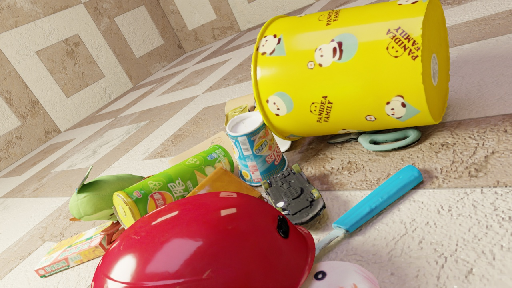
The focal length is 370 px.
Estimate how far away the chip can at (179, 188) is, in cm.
64.3
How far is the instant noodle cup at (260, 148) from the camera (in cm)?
67.0
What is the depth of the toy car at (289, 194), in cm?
55.3
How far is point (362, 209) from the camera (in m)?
0.462
